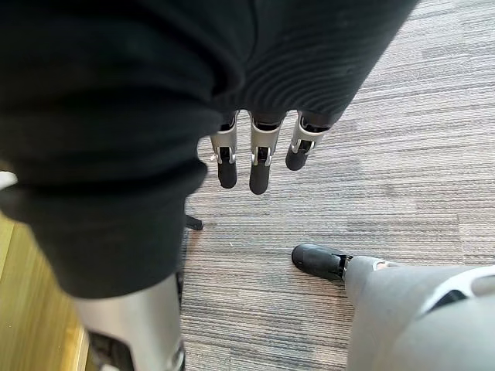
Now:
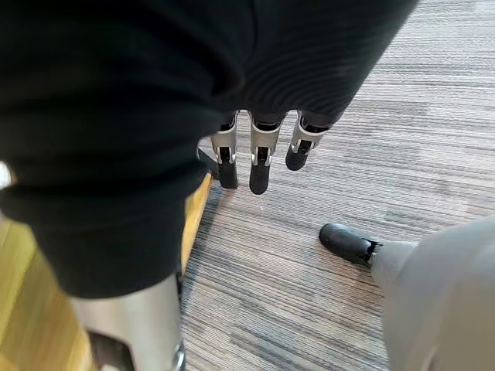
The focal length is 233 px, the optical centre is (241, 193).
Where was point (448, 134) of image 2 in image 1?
[380, 143]
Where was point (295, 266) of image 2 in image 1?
[276, 296]
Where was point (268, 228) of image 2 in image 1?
[242, 263]
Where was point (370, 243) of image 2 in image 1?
[340, 258]
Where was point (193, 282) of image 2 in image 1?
hidden
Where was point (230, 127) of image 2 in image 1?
on the gripper
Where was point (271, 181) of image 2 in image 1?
[235, 215]
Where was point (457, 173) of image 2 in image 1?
[397, 175]
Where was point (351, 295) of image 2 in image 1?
[337, 313]
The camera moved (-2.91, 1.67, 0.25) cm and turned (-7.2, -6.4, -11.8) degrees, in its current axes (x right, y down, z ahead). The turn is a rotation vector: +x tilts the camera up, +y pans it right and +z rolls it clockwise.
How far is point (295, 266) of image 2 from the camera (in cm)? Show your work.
Match in image 1: (276, 296)
Lens distortion: small
With the camera's turn undone = (276, 296) rotated by (7.2, 6.4, 11.8) degrees = (282, 272)
Parallax in x = 282 − 295 = -13 px
Pixels from centre = 282 − 241 = 41 px
Depth = (focal length × move right − pixels from centre × move ahead) ÷ parallax = (233 × (-2.91) − 41 × 0.25) ÷ (-13) = (-678.03 − 10.25) ÷ (-13) = -688.28 ÷ (-13) = 52.9 cm
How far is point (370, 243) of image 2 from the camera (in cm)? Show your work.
Match in image 1: (340, 258)
Lens distortion: small
With the camera's turn undone = (340, 258) rotated by (7.2, 6.4, 11.8) degrees = (355, 252)
Parallax in x = 355 − 370 = -15 px
Pixels from centre = 355 − 241 = 114 px
Depth = (focal length × move right − pixels from centre × move ahead) ÷ parallax = (233 × (-2.91) − 114 × 0.25) ÷ (-15) = (-678.03 − 28.5) ÷ (-15) = -706.53 ÷ (-15) = 47.1 cm
